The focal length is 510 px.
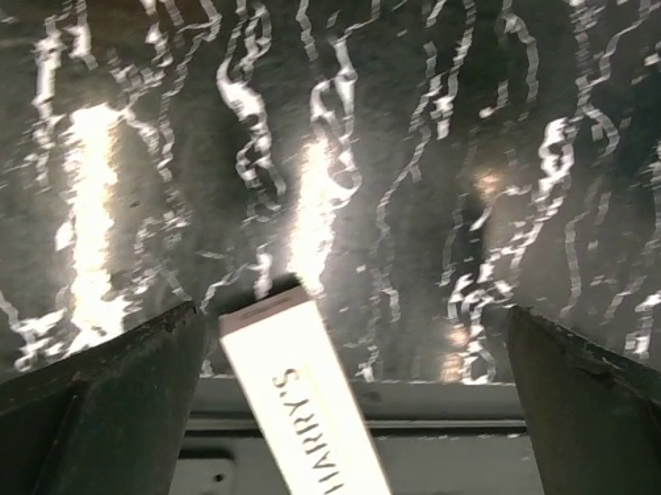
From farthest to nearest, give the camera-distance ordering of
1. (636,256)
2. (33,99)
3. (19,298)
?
(636,256) → (19,298) → (33,99)

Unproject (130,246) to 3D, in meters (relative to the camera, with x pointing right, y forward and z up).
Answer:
(-0.116, 0.307, 0.001)

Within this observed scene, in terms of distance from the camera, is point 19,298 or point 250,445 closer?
point 19,298

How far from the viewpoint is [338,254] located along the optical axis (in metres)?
0.335

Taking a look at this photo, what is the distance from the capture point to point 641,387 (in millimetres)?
84

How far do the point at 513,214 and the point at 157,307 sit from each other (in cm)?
24.5

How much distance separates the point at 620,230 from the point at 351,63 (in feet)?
0.798

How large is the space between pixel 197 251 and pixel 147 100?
9.0 cm

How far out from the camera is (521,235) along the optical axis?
361 millimetres

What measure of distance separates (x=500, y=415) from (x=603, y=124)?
23.7 centimetres

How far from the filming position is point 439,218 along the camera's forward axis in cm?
34.5

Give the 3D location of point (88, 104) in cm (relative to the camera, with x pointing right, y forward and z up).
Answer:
(-13.0, 28.6, 7.8)

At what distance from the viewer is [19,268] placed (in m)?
0.297

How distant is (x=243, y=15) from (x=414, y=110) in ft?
0.380

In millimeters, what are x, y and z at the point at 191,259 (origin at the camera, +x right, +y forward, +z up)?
(-84, 316, -7)

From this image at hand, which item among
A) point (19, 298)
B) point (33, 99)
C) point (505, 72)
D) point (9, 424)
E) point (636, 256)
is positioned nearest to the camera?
point (9, 424)

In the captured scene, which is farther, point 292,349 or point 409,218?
point 409,218

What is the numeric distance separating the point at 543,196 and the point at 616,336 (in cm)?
14.4

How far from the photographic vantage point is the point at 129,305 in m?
0.315

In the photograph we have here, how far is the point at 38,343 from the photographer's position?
308 millimetres

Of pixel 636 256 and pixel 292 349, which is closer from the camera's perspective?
pixel 292 349

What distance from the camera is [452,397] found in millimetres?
386

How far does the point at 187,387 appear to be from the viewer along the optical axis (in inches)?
5.35
